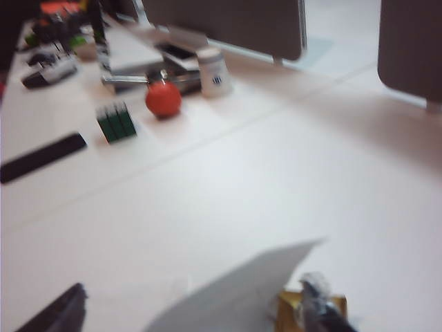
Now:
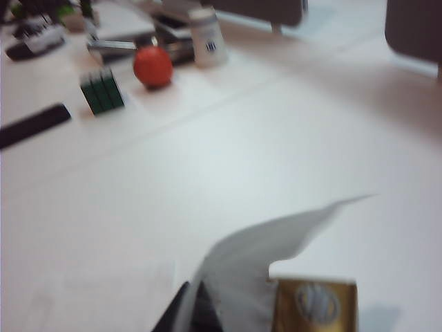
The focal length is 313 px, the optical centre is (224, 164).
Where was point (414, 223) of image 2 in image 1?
[403, 246]
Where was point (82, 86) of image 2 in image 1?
[98, 119]
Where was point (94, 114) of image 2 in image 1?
[109, 142]
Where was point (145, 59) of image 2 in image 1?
[156, 93]
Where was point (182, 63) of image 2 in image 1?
[190, 93]
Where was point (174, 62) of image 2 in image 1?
[182, 93]
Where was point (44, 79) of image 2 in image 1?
[59, 108]
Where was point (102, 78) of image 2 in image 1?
[117, 112]
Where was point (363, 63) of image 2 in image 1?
[358, 95]
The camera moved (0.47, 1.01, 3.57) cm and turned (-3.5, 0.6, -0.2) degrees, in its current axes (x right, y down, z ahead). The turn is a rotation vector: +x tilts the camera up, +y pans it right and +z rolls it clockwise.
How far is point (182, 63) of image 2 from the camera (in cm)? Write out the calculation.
Match in image 1: (190, 93)
Lens distortion: small
With the camera's turn undone = (190, 93) rotated by (3.5, -0.6, 0.2) degrees = (186, 72)
Shift in y = 72 − 63 = 9 px, too small to triangulate
Estimated depth ≈ 70.9 cm
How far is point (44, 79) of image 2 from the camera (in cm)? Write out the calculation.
Match in image 1: (59, 108)
Lens distortion: small
With the camera's turn undone = (59, 108) rotated by (3.5, -0.6, 0.2) degrees = (53, 87)
Shift in x = 53 − 44 = 9 px, too small to triangulate
Estimated depth ≈ 81.7 cm
